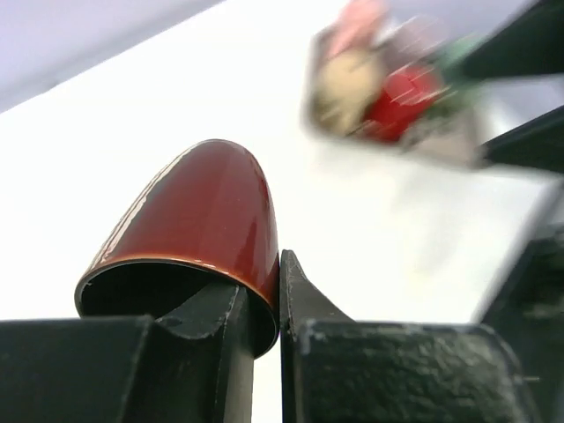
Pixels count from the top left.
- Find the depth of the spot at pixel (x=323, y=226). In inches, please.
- 20.6 inches
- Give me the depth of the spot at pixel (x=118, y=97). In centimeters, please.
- 54.7 centimeters
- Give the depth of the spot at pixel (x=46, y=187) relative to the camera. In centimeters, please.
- 46.8 centimeters
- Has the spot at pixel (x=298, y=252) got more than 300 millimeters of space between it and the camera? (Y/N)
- Y
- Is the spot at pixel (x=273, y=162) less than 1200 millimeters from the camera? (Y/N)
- Y
